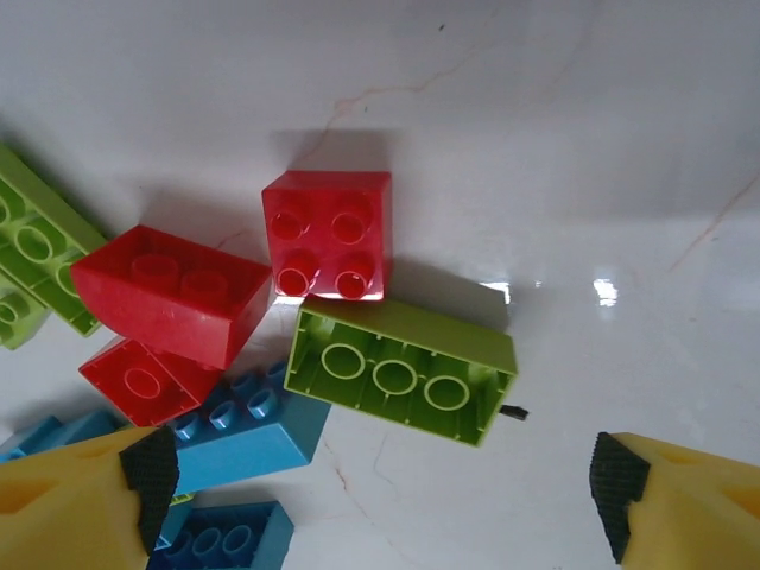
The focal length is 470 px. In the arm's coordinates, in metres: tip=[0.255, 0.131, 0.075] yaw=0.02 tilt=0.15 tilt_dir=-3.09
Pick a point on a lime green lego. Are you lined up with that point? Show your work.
Lime green lego: pixel (394, 361)
Where the gripper would land: (406, 332)
Error right in the picture ≈ -0.003 m
Error up in the picture ≈ -0.008 m
Picture right, in the arm's axes = (cos(yaw), sin(yaw)) = (cos(0.02), sin(0.02)) = (1.000, 0.020)
Picture up, in the arm's axes = (-sin(yaw), cos(yaw)) = (-0.020, 1.000)
Move = error right · picture right + error up · picture up = -0.003 · (1.000, 0.020) + (-0.008) · (-0.020, 1.000) = (-0.003, -0.008) m
New position = tip + move = (0.255, 0.131) + (-0.003, -0.008) = (0.252, 0.123) m
Distance to move = √((-0.003)² + (-0.008)²) = 0.009 m
Lined up (within 0.02 m)? 0.009 < 0.02, so yes
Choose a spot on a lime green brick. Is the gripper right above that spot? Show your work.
Lime green brick: pixel (21, 314)
Where the gripper would land: (406, 332)
Error right in the picture ≈ -0.135 m
Error up in the picture ≈ -0.010 m, after correcting for the viewing angle (in raw pixels, the point is above the landing spot)
Picture right, in the arm's axes = (cos(yaw), sin(yaw)) = (cos(0.02), sin(0.02)) = (1.000, 0.020)
Picture up, in the arm's axes = (-sin(yaw), cos(yaw)) = (-0.020, 1.000)
Move = error right · picture right + error up · picture up = -0.135 · (1.000, 0.020) + (-0.010) · (-0.020, 1.000) = (-0.135, -0.013) m
New position = tip + move = (0.255, 0.131) + (-0.135, -0.013) = (0.120, 0.118) m
Distance to move = √((-0.135)² + (-0.013)²) = 0.136 m
Lined up (within 0.02 m)? 0.136 ≥ 0.02, so no
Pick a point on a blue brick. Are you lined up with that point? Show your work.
Blue brick: pixel (241, 534)
Where the gripper would land: (406, 332)
Error right in the picture ≈ -0.068 m
Error up in the picture ≈ -0.115 m
Picture right, in the arm's axes = (cos(yaw), sin(yaw)) = (cos(0.02), sin(0.02)) = (1.000, 0.020)
Picture up, in the arm's axes = (-sin(yaw), cos(yaw)) = (-0.020, 1.000)
Move = error right · picture right + error up · picture up = -0.068 · (1.000, 0.020) + (-0.115) · (-0.020, 1.000) = (-0.066, -0.116) m
New position = tip + move = (0.255, 0.131) + (-0.066, -0.116) = (0.189, 0.015) m
Distance to move = √((-0.066)² + (-0.116)²) = 0.133 m
Lined up (within 0.02 m)? 0.133 ≥ 0.02, so no
